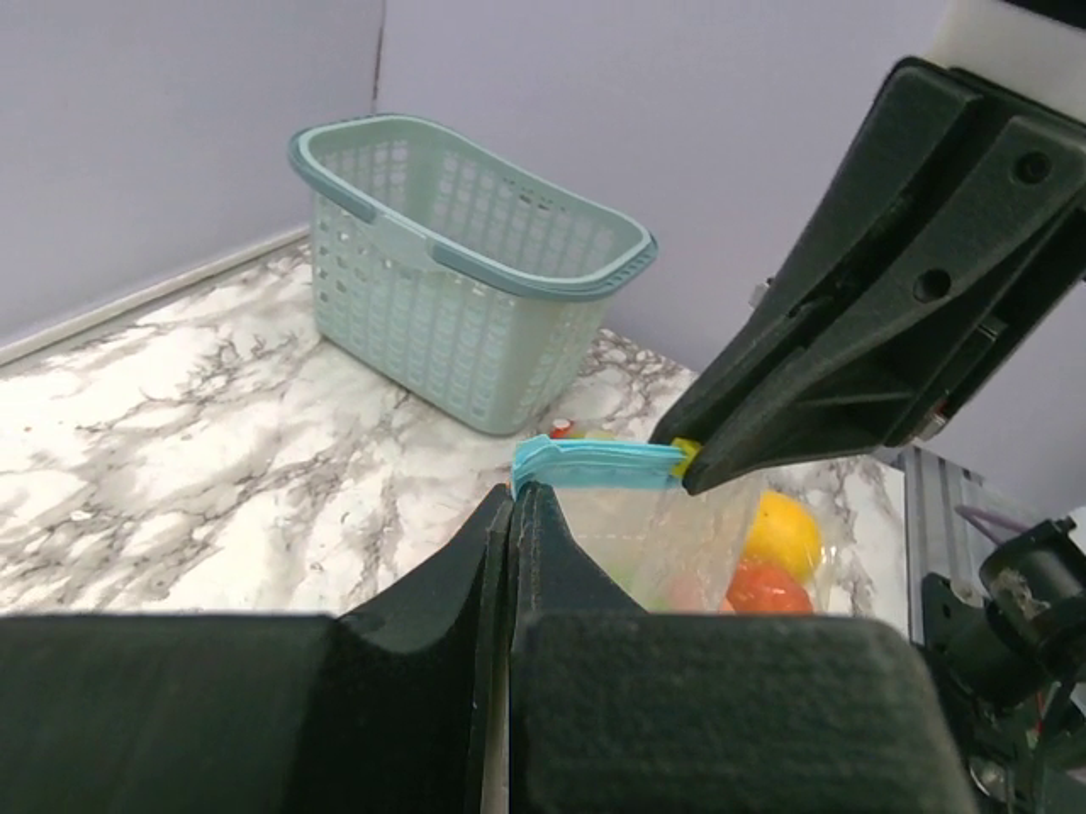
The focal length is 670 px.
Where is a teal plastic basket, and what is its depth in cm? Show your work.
Location: (465, 275)
Endpoints: (293, 167), (588, 345)
Apparent size = √((588 - 293)² + (345 - 167)²) = 345 px
Real size ≈ 27.3 cm
Distance = focal length · real size / apparent size = 670 · 27.3 / 345 = 53.0 cm
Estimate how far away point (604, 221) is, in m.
0.608
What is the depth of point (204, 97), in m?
0.587
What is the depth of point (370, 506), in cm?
49.3
